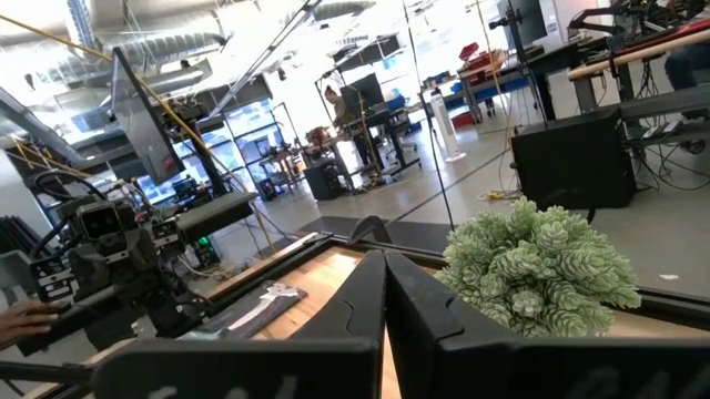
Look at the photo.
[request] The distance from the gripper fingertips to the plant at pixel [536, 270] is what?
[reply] approx 20.1 cm
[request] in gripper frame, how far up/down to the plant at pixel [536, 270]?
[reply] down: 8.4 cm
